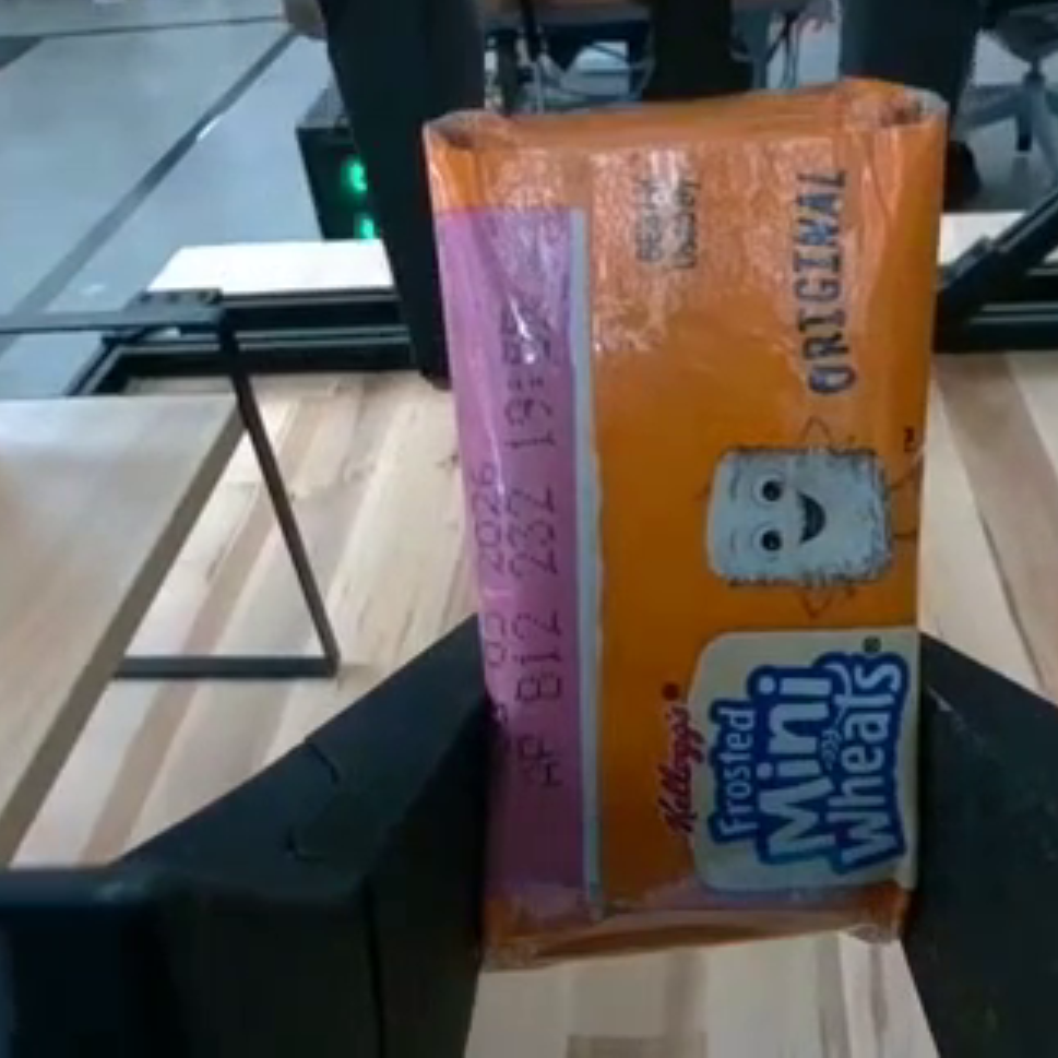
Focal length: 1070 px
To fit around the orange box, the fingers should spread 3.5 cm.
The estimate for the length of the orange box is 6.8 cm.
